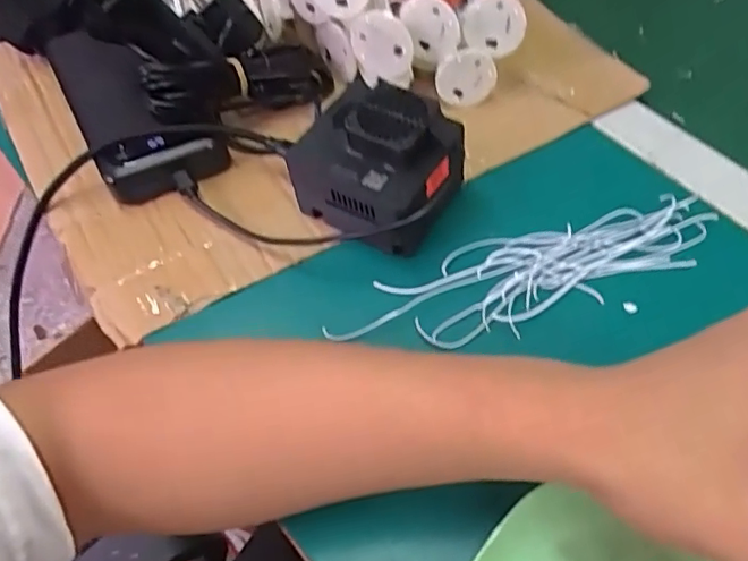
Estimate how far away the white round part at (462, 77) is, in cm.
41.1
